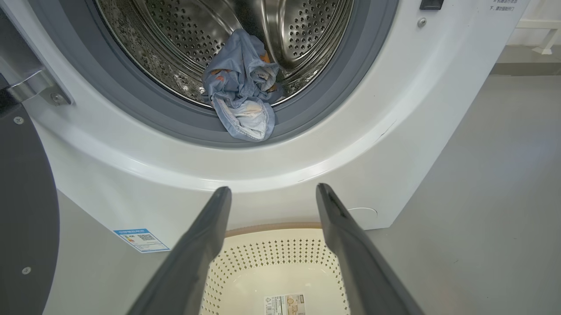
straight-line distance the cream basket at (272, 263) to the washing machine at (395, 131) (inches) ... 13.7
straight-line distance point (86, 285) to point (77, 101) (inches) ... 17.2
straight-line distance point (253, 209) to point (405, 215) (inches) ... 14.7
